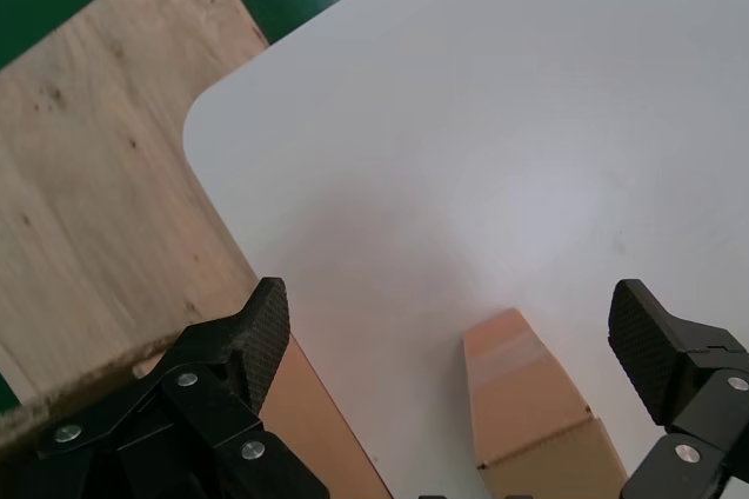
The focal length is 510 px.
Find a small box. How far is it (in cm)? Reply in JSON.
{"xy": [544, 453], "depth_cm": 19.7}
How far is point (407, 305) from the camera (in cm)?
44.4
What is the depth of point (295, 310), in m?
0.447
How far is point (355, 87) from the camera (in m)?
0.411
